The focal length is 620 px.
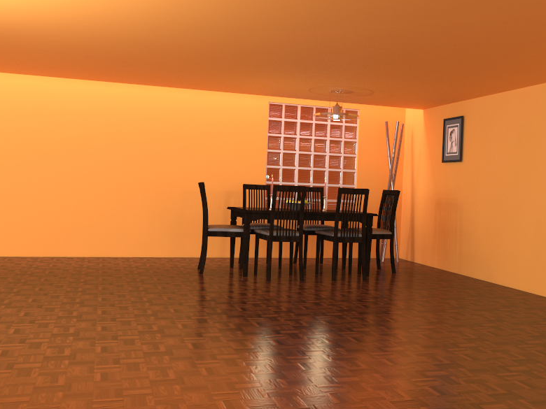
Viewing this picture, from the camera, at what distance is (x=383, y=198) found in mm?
6168

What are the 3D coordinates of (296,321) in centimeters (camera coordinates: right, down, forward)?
(14, 69, 366)

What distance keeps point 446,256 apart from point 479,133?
1310 mm

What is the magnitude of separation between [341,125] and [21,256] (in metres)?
3.63

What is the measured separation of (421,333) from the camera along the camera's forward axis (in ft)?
11.3

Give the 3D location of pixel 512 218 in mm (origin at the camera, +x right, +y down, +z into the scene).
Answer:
(2061, 121, 5257)

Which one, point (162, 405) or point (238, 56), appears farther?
point (238, 56)

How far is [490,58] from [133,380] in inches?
121

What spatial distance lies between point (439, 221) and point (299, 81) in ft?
7.29

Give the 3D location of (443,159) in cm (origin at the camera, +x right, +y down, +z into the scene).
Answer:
(177, -47, 635)

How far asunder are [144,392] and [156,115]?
4.51 m

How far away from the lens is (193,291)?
14.9 feet

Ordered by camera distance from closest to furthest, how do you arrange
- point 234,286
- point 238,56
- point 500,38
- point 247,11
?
point 247,11 → point 500,38 → point 238,56 → point 234,286

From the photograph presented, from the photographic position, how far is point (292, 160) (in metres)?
6.91

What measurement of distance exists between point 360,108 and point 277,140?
1.06 metres

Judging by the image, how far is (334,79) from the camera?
520 centimetres

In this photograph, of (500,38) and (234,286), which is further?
(234,286)

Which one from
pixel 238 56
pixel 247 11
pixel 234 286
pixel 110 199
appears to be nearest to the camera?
pixel 247 11

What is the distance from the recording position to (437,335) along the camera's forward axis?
11.2 feet

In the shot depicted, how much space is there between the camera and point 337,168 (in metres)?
7.05

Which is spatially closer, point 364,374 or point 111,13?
point 364,374

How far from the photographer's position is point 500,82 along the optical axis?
4944 millimetres

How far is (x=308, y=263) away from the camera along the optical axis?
6.49 meters
